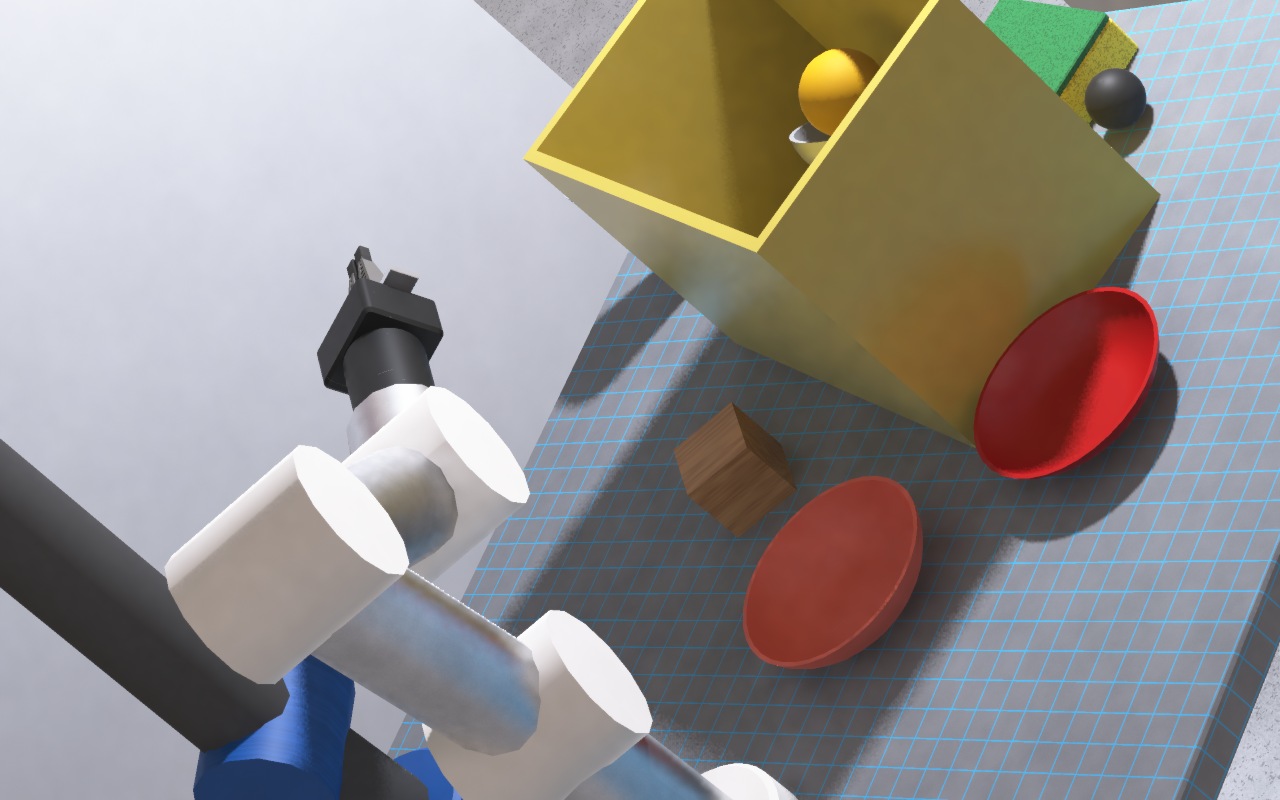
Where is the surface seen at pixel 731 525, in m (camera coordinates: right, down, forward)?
(0.060, 0.082, 2.973)

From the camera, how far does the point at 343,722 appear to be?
293.4cm

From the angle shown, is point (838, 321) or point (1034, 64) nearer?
point (838, 321)

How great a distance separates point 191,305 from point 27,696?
30.8cm

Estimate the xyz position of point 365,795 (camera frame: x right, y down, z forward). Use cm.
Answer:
(-17.7, 25.5, 294.4)

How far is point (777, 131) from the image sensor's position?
3076mm

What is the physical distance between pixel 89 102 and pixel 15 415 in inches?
9.04

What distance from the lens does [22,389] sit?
3158 mm

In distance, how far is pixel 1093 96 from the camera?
292.5cm

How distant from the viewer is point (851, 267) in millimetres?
2778

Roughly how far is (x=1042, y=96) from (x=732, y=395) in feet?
1.209

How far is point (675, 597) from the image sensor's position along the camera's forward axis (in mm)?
2989

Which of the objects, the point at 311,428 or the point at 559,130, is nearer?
the point at 559,130

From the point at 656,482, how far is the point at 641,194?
28.2cm

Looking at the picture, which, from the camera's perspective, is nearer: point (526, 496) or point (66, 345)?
point (526, 496)

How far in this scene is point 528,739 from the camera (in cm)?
264.0

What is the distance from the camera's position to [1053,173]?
2837 millimetres

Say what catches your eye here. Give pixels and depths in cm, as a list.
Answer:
- bowl (1068,384): 282.8 cm
